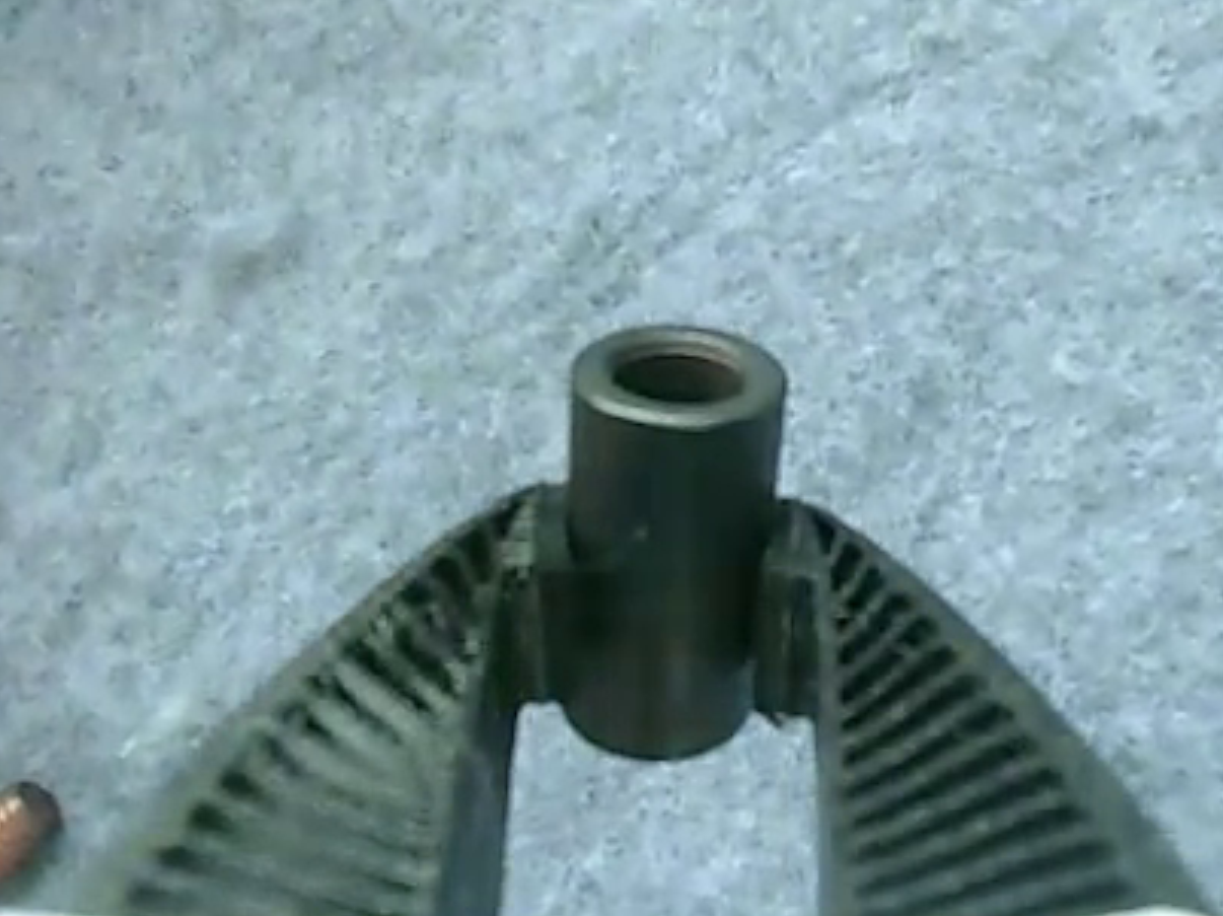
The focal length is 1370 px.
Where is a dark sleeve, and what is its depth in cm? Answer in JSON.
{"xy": [673, 461], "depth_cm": 11.0}
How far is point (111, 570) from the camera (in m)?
0.20
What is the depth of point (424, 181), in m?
0.20
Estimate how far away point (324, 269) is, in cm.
20.4
